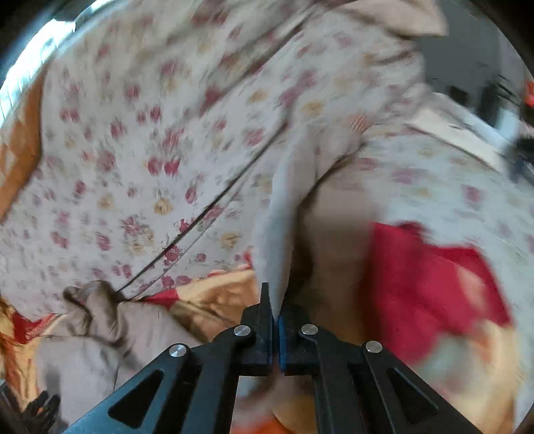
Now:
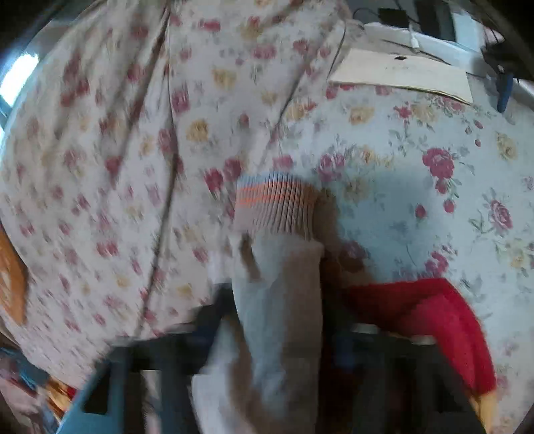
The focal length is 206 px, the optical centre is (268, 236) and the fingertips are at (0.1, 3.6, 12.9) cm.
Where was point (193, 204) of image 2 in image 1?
[285, 160]
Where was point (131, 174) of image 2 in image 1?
[229, 112]
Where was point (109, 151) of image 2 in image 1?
[216, 83]
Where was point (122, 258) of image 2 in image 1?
[179, 182]
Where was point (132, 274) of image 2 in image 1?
[181, 202]
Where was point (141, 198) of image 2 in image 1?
[234, 134]
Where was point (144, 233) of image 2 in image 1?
[222, 166]
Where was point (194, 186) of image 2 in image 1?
[293, 147]
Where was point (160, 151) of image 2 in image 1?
[277, 107]
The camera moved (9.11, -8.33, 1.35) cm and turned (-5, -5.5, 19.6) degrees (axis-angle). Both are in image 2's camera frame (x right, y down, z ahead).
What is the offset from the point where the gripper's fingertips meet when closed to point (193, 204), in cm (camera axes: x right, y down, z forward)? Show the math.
Match in image 1: (285, 160)
Lens distortion: small
Without the rotation = (285, 160) rotated by (5, 5.5, -19.6) degrees = (275, 134)
Parallax in x = 275 - 193 = 82 px
Pixels from centre = 275 - 268 = 7 px
Depth = (focal length * move right - pixels from centre * move ahead) / parallax = (206 * 9.11 - 7 * 1.35) / 82 = (1876.66 - 9.45) / 82 = 1867.21 / 82 = 22.8 cm
Right of the camera ~ -8.8 cm
Down from the camera ~ -3.8 cm
Offset = (right, down, depth) - fingertips = (-8.8, -3.8, 22.8) - (0.1, 3.6, 12.9) = (-8.9, -7.4, 9.9) cm
Between the fingers? no
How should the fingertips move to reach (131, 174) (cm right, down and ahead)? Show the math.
Match in image 1: (229, 112)
Lens distortion: too large to triangulate
Estimated depth ~ 21.1 cm
Right of the camera ~ -17.4 cm
Down from the camera ~ -7.8 cm
Offset = (right, down, depth) - fingertips = (-17.4, -7.8, 21.1) - (0.1, 3.6, 12.9) = (-17.5, -11.4, 8.2) cm
Between the fingers? no
